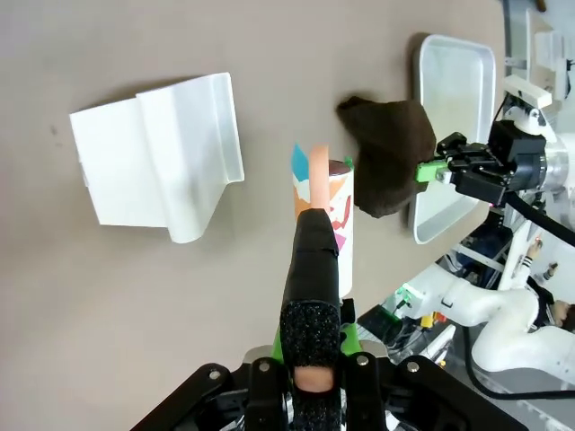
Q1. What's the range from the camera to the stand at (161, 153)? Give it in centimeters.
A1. about 19.7 cm

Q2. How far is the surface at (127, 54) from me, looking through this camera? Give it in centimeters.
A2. about 22.7 cm

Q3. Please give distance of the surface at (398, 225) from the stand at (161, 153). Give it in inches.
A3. about 17.6 in

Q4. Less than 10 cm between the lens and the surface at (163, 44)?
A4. nope

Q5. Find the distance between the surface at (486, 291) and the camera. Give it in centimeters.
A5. about 77.4 cm

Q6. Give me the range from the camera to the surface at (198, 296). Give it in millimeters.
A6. about 358 mm

